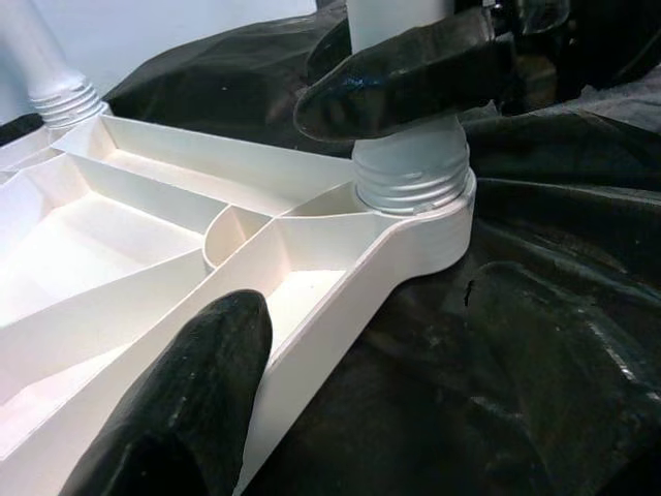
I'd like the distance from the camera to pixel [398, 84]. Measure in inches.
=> ~5.2 inches
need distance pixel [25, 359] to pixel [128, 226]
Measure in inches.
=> ~3.7 inches
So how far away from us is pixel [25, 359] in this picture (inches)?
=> ~6.7 inches
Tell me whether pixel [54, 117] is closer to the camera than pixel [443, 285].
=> No
